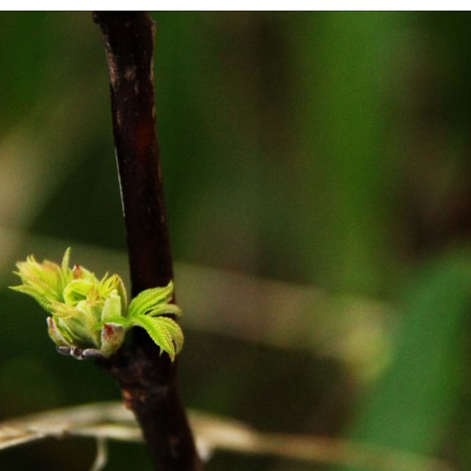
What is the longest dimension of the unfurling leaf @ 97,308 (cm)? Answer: 3.1
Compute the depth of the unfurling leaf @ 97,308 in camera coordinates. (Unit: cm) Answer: 21.3
